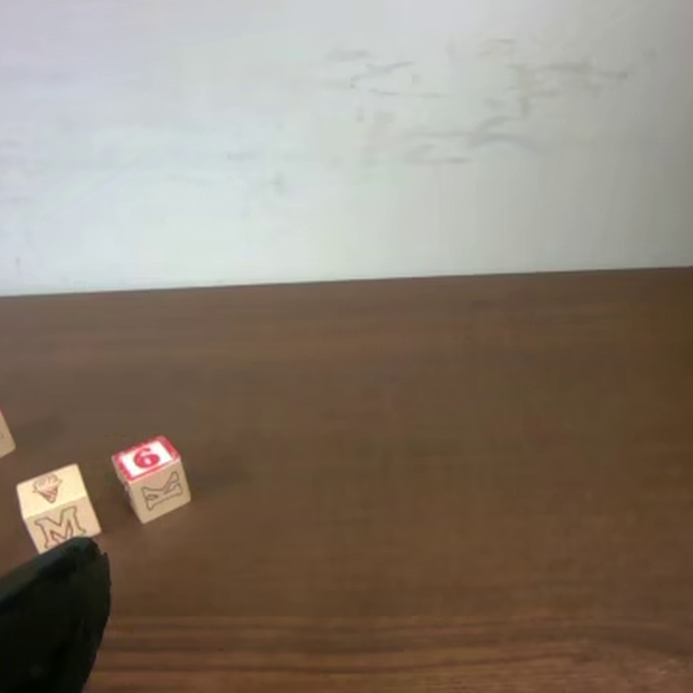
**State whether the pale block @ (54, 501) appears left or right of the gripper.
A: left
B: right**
A: left

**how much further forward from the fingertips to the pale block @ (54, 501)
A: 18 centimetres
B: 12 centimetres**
A: 18 centimetres

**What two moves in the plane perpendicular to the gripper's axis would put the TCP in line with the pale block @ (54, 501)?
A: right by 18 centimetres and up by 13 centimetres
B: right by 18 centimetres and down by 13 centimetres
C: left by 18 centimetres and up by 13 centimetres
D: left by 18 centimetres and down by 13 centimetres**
D: left by 18 centimetres and down by 13 centimetres

